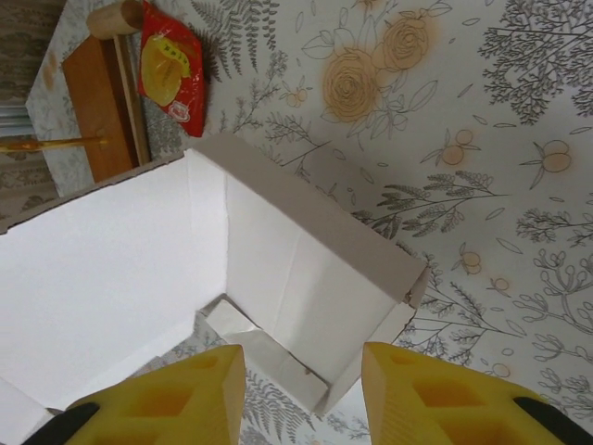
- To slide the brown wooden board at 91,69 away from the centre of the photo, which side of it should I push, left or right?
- right
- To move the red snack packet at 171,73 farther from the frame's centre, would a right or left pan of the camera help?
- right
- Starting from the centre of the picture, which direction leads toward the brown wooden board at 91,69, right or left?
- left
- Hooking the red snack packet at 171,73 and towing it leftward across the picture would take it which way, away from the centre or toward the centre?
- away from the centre
